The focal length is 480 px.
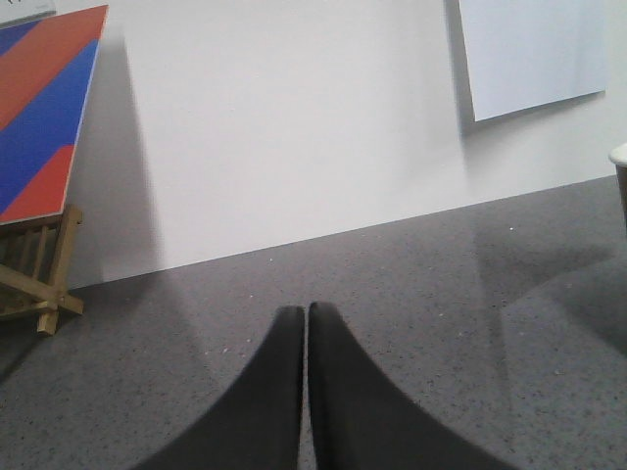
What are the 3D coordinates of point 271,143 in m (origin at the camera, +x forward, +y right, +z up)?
(0.653, -0.042, 0.096)

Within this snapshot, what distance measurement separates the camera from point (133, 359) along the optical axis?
44.8 cm

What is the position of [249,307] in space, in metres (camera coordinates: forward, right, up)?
(0.501, -0.056, -0.098)

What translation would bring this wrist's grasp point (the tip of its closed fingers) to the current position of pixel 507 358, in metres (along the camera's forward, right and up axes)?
(0.207, 0.138, -0.068)

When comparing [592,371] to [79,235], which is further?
[79,235]

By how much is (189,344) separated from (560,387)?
30.7cm

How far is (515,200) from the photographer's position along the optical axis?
651 mm

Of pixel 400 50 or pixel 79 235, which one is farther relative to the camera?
pixel 79 235

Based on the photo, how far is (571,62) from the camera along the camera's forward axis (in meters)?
0.62

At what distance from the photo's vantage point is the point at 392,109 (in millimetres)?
641

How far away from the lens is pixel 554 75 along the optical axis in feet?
2.03

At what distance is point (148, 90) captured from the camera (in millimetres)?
639

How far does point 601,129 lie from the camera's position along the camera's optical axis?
64.4 centimetres

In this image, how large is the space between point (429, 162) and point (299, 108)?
191 mm

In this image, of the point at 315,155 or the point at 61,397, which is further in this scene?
the point at 315,155

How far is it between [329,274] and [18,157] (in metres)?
0.34

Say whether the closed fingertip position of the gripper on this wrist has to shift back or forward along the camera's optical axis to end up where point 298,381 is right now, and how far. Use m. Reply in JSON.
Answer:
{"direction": "back", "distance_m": 0.034}

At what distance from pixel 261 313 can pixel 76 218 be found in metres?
0.33

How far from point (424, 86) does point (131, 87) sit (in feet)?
1.26

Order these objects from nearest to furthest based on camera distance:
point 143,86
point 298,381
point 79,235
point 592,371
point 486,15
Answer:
point 298,381
point 592,371
point 486,15
point 143,86
point 79,235

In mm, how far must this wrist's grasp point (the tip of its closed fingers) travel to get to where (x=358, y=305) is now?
340

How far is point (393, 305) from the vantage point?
0.44m

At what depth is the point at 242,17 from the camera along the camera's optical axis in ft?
2.02

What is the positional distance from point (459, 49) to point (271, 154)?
0.28 meters

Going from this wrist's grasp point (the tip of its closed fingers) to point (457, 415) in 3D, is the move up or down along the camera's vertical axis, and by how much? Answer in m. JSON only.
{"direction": "down", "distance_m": 0.089}

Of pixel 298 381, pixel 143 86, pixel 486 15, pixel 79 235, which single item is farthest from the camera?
pixel 79 235

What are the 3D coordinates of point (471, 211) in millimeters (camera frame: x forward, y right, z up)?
(645, 225, 4)
